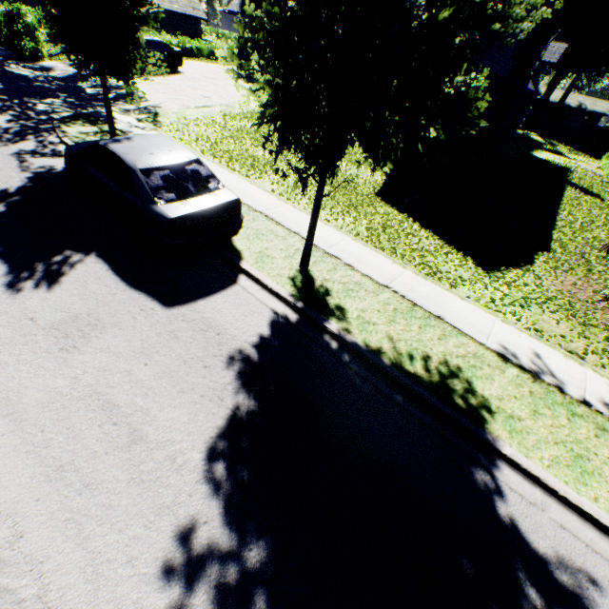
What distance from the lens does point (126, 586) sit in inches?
104

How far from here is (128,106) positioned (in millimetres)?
13836

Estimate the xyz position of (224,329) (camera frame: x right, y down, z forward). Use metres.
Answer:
(-1.34, 0.42, 5.07)

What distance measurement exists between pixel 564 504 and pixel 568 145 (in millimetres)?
46021

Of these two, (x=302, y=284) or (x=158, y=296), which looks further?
(x=302, y=284)

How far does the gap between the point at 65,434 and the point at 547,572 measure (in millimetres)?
5592

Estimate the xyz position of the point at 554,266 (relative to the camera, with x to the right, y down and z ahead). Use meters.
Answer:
(7.33, -1.10, 8.94)

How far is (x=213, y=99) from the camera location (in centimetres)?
1647

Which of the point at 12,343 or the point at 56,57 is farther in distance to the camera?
the point at 56,57

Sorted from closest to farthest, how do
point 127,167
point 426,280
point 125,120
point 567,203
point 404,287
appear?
point 127,167, point 404,287, point 426,280, point 125,120, point 567,203

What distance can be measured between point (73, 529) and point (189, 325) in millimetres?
2777

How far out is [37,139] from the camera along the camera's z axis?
928 cm

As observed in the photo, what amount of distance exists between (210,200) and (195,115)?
36.9 feet

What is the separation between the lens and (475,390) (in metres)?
5.01

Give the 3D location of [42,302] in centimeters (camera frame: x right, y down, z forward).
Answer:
(-409, -4, 475)

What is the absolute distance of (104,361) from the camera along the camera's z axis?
4203mm

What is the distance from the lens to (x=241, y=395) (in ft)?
13.9

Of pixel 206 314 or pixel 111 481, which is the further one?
pixel 206 314

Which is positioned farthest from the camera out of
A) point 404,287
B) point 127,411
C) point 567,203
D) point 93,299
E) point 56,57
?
point 56,57

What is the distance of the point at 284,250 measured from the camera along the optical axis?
23.3 ft

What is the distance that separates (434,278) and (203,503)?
6.80 meters

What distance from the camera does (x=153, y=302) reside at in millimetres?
5219

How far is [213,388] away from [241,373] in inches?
17.7
